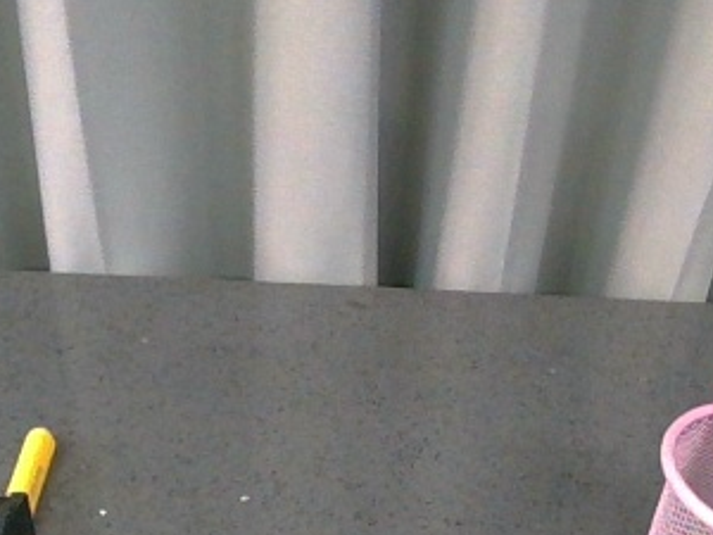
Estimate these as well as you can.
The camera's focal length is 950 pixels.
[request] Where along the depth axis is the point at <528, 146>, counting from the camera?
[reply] 62.1 cm
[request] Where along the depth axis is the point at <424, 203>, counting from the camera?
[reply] 67.4 cm
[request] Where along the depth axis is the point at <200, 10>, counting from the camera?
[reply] 60.6 cm
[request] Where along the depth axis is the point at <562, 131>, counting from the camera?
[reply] 63.6 cm
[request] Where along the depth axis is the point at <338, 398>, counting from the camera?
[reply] 54.8 cm
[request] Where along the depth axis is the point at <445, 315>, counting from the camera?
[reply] 64.4 cm
